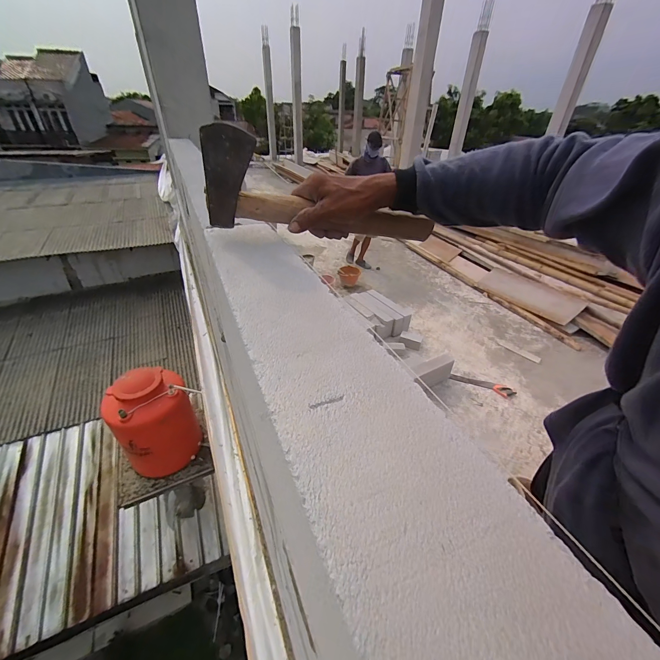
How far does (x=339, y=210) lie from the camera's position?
392 mm

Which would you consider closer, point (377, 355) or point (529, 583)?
point (529, 583)

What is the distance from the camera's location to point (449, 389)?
2.611m

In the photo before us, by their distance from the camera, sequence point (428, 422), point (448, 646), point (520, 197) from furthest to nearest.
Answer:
point (520, 197), point (428, 422), point (448, 646)

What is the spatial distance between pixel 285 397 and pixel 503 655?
0.468 feet

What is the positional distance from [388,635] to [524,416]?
2.818m

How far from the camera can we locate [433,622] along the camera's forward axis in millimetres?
112

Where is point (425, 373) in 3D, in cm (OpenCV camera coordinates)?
(80.1, 36.2, 260.7)

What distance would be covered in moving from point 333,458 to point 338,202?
0.321m

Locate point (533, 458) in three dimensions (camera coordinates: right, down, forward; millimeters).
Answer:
(1398, 886, 2142)

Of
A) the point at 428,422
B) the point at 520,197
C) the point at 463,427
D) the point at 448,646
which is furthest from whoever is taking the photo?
the point at 463,427

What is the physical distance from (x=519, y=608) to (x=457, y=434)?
0.076m

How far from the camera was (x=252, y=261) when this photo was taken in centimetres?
36.7

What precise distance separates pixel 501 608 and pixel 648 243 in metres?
0.262

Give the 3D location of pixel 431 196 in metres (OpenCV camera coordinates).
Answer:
(0.128, -0.169, 0.392)

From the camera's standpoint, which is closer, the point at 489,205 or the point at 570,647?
the point at 570,647

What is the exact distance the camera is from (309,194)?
409 mm

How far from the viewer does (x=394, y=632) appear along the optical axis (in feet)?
0.358

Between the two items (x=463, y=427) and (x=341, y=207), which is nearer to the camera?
(x=341, y=207)

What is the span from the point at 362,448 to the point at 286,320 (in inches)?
5.24

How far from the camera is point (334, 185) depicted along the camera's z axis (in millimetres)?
393

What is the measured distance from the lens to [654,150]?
20.4cm

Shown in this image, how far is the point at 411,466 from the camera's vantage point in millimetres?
160
